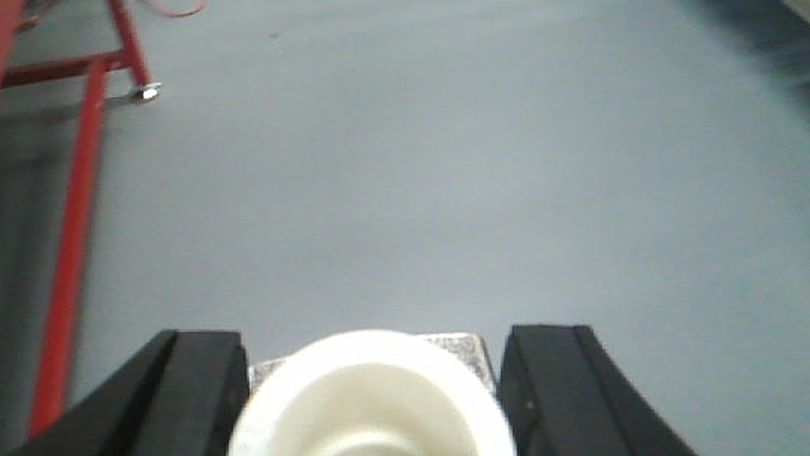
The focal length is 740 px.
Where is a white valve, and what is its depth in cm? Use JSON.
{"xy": [350, 392], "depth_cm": 12.6}
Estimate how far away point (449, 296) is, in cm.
145.2
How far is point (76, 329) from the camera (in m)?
1.448
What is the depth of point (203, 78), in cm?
200.3
